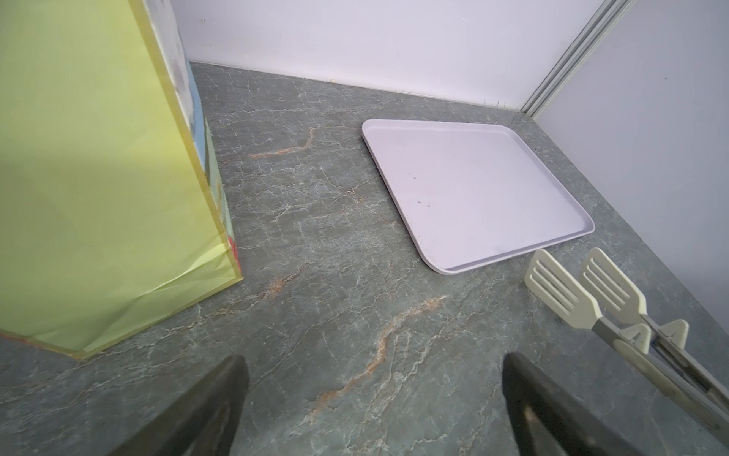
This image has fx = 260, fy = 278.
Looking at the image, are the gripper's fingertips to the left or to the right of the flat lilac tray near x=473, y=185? Left.
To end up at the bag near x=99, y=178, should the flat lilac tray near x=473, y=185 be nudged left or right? Left.
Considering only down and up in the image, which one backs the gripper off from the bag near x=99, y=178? Down.
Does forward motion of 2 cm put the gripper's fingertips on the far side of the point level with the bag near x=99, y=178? Nope.
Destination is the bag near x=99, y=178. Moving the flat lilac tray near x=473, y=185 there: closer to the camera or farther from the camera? Closer.
